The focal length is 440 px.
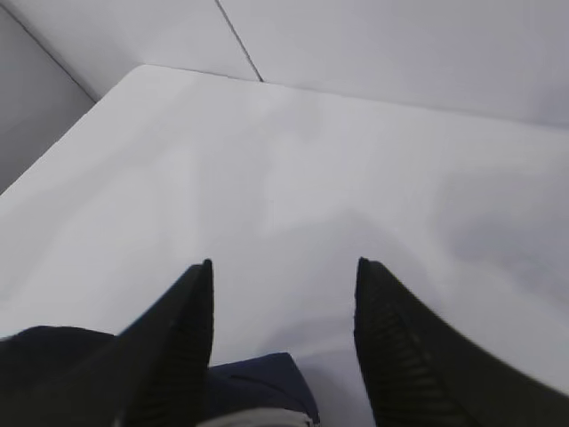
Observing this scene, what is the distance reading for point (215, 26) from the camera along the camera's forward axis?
0.529 m

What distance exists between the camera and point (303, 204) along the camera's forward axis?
0.420 metres

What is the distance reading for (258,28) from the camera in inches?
18.91

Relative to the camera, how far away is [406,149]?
16.05 inches

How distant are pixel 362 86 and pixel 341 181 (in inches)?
4.38

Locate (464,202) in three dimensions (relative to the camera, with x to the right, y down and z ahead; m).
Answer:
(0.142, 0.004, 0.350)

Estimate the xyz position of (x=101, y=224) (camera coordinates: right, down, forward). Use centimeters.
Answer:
(-22.2, 3.3, 52.7)

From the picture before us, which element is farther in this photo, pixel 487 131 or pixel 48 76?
pixel 48 76

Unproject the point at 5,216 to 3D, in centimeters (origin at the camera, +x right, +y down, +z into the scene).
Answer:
(-40.5, 2.8, 63.4)

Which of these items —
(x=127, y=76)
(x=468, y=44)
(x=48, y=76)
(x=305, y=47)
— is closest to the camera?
(x=468, y=44)

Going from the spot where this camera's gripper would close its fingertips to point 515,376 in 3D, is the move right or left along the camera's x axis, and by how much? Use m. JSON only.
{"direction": "right", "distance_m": 0.037}

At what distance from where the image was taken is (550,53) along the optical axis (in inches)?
12.08

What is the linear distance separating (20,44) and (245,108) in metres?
0.700

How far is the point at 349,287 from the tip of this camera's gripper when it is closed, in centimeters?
23.4

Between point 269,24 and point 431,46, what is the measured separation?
181 mm

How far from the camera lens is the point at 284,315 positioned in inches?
13.90

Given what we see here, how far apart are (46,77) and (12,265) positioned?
2.078 feet

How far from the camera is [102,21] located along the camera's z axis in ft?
2.339

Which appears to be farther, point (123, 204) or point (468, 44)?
point (123, 204)

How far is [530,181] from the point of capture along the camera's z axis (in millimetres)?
338

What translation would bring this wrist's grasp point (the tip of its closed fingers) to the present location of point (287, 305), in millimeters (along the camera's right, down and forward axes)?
(2, 63, 237)

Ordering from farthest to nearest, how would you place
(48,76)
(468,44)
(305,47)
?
1. (48,76)
2. (305,47)
3. (468,44)

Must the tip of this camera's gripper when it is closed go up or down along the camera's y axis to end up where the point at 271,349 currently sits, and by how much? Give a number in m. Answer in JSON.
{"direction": "down", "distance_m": 0.092}

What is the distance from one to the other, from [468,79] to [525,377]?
344mm

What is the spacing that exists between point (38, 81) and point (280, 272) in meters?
0.907

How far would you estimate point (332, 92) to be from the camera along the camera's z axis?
0.498m

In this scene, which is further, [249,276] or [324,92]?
[324,92]
